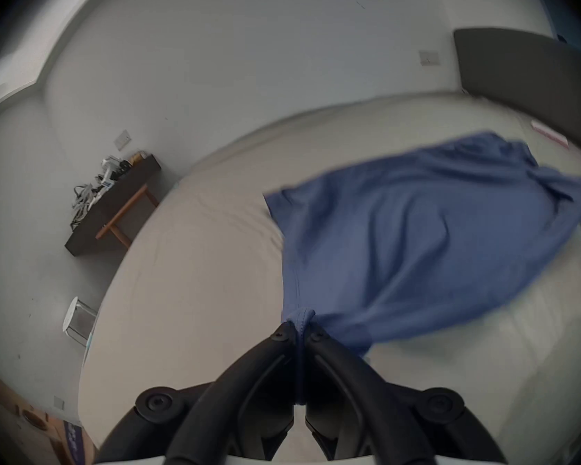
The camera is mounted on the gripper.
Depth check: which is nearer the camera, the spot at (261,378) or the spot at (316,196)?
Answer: spot at (261,378)
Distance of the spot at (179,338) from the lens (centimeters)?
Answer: 24.7
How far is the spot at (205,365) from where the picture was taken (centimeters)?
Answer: 20.3
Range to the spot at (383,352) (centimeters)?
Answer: 15.1
